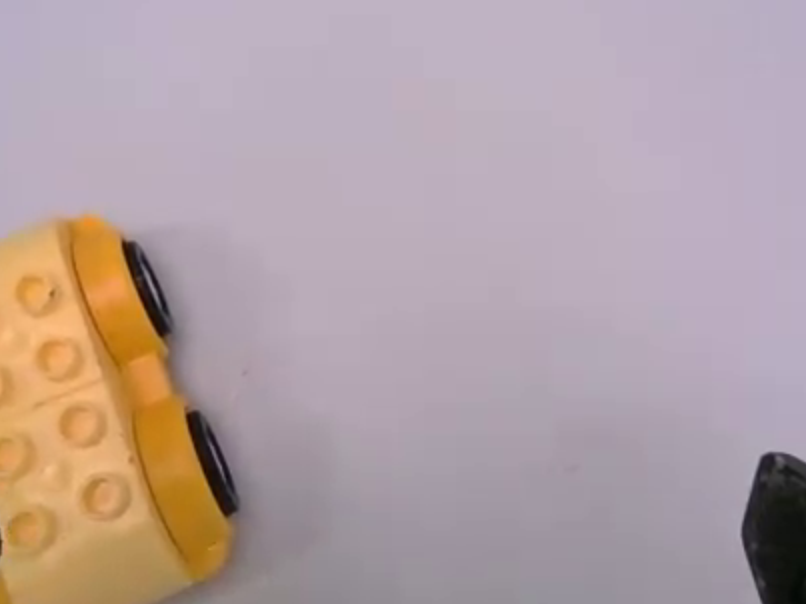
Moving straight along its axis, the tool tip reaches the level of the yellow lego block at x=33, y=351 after 0.069 meters.
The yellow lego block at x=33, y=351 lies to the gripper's left.
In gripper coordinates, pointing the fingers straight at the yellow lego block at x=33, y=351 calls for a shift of 0.073 meters to the left and 0.028 meters down.
